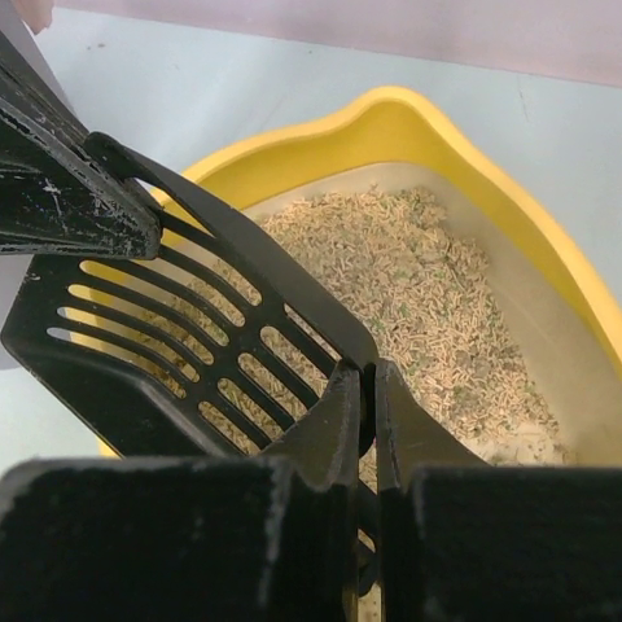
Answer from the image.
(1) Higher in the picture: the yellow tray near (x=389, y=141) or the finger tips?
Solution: The yellow tray near (x=389, y=141).
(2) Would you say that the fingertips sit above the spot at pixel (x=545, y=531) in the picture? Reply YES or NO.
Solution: YES.
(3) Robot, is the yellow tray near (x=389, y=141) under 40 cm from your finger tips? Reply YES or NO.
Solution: YES.
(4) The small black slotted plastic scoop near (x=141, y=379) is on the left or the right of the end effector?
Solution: Left.
